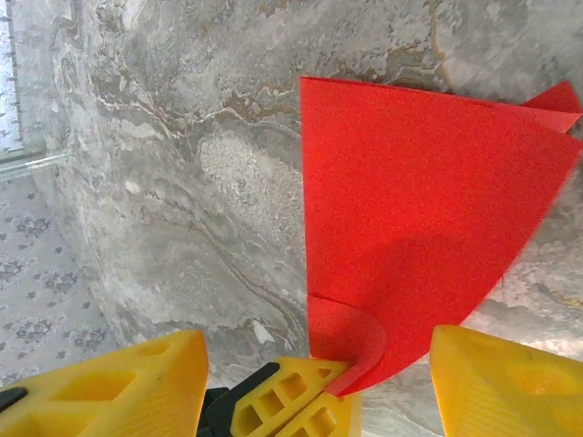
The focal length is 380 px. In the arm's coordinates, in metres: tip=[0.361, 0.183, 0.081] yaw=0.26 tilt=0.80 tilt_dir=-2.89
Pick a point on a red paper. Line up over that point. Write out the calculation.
Red paper: at (430, 187)
Going straight down, the gripper lands at: (444, 249)
Offset right in the image ~ -0.008 m
Offset up in the image ~ 0.022 m
Image right, in the arm's axes = (cos(yaw), sin(yaw)) = (cos(0.26), sin(0.26)) = (0.966, 0.257)
Image up, in the arm's axes = (-sin(yaw), cos(yaw)) = (-0.257, 0.966)
Move = offset right * image right + offset up * image up = -0.008 * (0.966, 0.257) + 0.022 * (-0.257, 0.966) = (-0.013, 0.019) m
New position = tip + move = (0.361, 0.183) + (-0.013, 0.019) = (0.348, 0.202) m
Distance to move = sqrt((-0.013)**2 + 0.019**2) = 0.023 m
Lined up already (within 0.02 m)? 0.023 >= 0.02, so no
